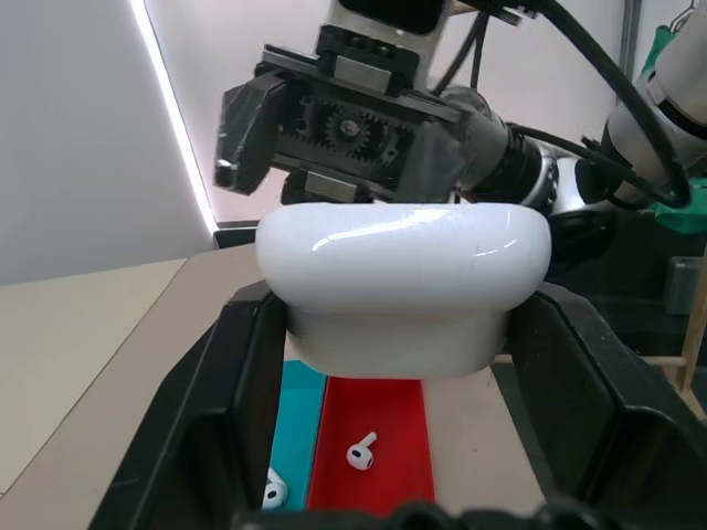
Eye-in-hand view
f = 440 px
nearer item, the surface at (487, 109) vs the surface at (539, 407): The surface at (539, 407).
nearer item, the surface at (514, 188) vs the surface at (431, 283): The surface at (431, 283).
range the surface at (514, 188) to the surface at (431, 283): 24.6 cm.
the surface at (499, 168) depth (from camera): 28.3 cm.
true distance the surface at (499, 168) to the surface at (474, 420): 17.8 cm.
